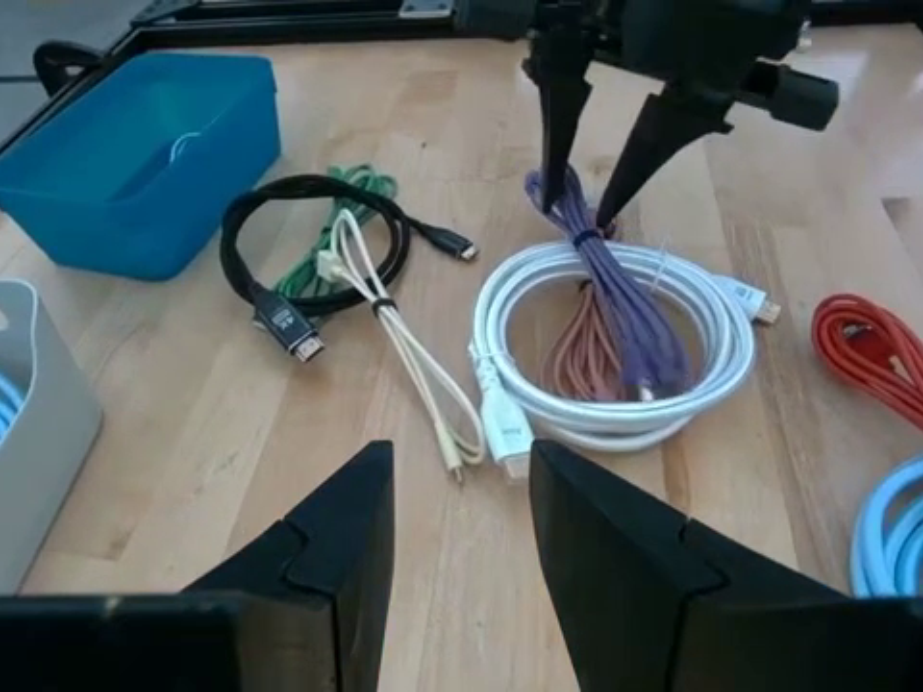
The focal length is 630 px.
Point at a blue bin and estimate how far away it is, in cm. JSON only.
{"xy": [116, 208], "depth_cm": 34.7}
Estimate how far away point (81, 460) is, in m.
0.306
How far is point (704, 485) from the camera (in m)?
0.264
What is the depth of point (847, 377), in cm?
28.0
